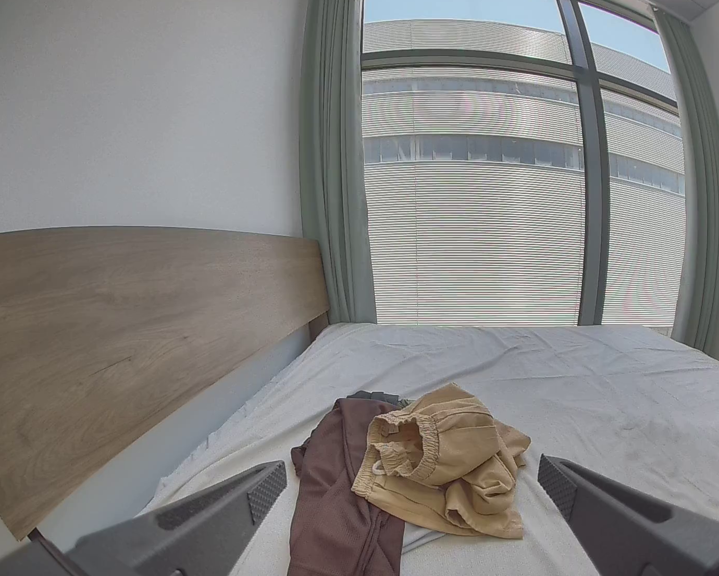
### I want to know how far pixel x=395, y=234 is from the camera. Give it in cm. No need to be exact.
I'd say 156 cm.

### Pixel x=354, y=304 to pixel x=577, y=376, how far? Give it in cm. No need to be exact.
My estimate is 113 cm.

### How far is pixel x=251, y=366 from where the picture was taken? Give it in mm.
I'd say 846 mm.

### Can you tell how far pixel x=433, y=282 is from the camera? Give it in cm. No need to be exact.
Roughly 153 cm from the viewpoint.

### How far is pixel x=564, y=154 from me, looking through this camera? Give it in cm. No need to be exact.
Pixel x=564, y=154 sits about 131 cm away.

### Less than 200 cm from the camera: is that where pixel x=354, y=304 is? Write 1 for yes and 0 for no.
1

